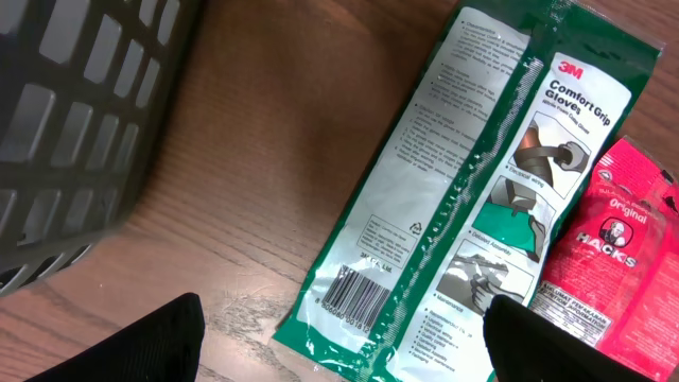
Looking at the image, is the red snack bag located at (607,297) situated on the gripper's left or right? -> Right.
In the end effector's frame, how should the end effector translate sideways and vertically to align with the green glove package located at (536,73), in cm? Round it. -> Right by 13 centimetres, then up by 4 centimetres.
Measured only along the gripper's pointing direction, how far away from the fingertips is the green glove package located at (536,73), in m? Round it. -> ~0.17 metres.
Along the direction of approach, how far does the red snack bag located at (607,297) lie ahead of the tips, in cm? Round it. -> ~9 centimetres.
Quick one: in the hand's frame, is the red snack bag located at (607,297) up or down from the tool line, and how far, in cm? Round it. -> Down by 8 centimetres.
